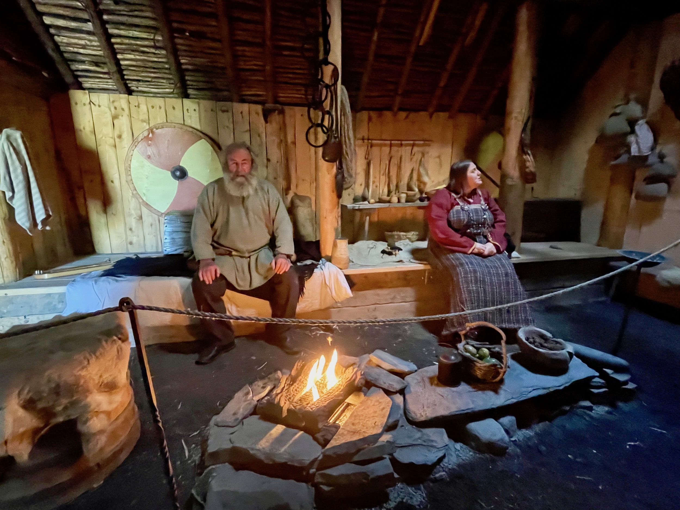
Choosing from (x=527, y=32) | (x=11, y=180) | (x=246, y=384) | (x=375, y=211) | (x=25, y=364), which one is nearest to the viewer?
(x=25, y=364)

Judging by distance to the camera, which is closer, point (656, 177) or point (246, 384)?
point (246, 384)

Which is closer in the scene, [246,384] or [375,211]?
[246,384]

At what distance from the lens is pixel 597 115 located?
4.11m

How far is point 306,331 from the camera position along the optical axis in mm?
3068

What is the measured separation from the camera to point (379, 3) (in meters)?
3.08

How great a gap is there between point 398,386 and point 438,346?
2.90 ft

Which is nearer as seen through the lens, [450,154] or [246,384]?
[246,384]

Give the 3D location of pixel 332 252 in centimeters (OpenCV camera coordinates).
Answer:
(-7, -2, 315)

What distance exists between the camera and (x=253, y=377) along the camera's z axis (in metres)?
2.35

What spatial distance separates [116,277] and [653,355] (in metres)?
4.10

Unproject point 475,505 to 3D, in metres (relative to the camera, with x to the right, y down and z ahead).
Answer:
(0.58, 1.07, 1.51)

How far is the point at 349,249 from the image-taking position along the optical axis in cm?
374

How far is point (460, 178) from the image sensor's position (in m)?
2.91

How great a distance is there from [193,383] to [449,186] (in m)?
2.48

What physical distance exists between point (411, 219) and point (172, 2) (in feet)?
10.5

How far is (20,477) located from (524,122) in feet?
14.0

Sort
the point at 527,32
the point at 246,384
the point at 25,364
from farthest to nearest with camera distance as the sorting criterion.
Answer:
the point at 527,32
the point at 246,384
the point at 25,364

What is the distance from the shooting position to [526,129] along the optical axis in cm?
340

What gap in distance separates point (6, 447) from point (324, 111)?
8.67 ft

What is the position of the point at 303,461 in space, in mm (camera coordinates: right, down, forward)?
(-163, 927, 1583)

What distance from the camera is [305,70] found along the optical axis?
11.5ft

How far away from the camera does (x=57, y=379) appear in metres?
1.44
